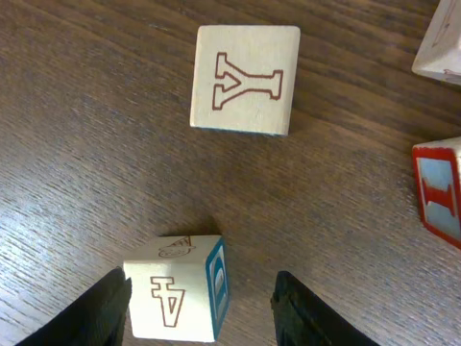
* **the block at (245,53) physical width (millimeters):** 30
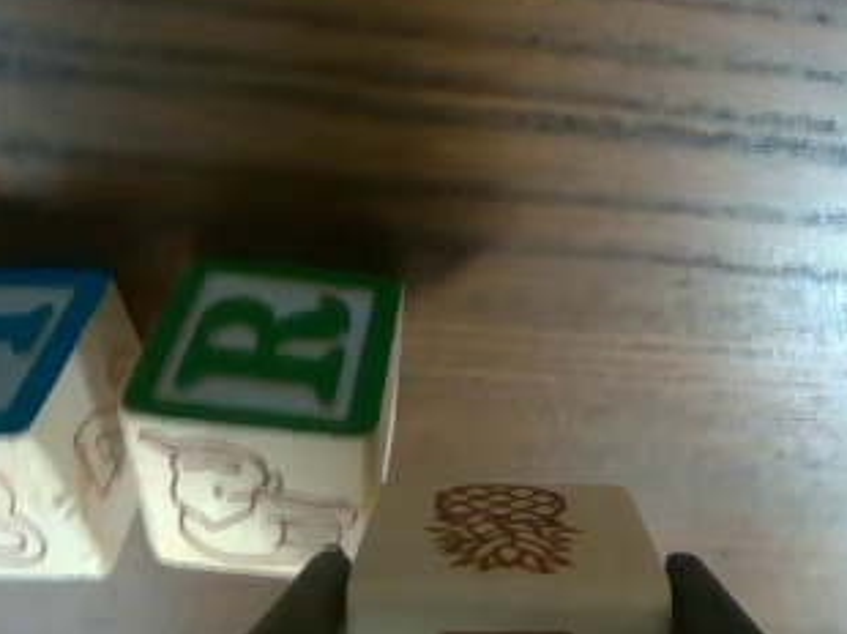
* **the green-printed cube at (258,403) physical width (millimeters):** 30
